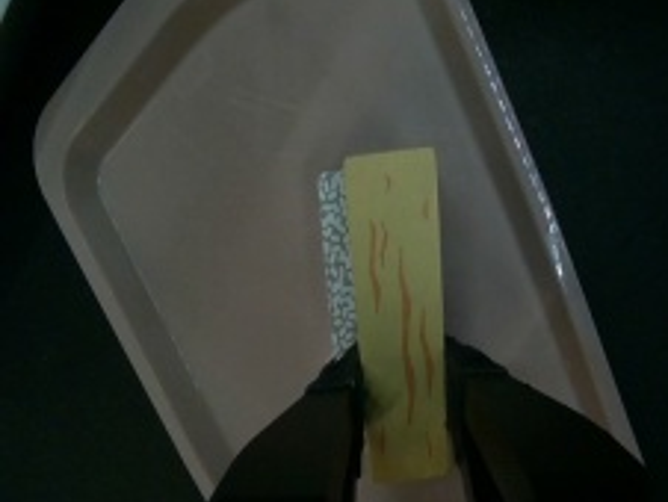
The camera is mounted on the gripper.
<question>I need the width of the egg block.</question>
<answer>~2 centimetres</answer>
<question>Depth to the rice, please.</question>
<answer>~14 centimetres</answer>
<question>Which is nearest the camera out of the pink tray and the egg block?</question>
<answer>the egg block</answer>
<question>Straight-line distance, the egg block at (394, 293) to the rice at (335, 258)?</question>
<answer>~3 centimetres</answer>
